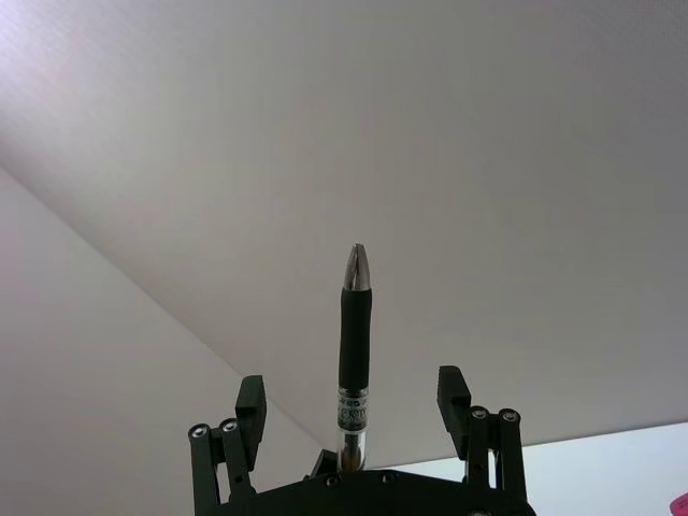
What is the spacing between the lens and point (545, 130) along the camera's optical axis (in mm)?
246

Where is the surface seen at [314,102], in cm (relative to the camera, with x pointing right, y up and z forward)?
(-2.1, 11.8, 31.9)

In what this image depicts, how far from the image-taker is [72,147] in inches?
22.50

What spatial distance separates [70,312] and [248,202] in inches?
20.59

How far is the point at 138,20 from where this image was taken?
35.9cm

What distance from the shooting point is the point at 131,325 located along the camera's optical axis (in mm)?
777

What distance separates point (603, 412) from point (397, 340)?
19.8 cm

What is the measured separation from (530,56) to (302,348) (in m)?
0.455

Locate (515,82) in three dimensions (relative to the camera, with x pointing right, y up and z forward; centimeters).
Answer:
(9.8, 10.0, 23.8)

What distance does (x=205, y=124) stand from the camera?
39.9 cm

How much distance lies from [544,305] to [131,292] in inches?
28.33

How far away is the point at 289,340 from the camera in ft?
1.929

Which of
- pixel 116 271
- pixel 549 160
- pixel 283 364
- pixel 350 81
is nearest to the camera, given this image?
pixel 549 160

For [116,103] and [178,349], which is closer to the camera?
[116,103]

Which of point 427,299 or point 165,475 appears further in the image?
point 165,475

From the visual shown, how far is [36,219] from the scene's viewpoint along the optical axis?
0.776 m

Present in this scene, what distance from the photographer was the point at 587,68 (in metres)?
0.216

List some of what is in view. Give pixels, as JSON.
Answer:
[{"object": "pen", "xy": [355, 324]}]
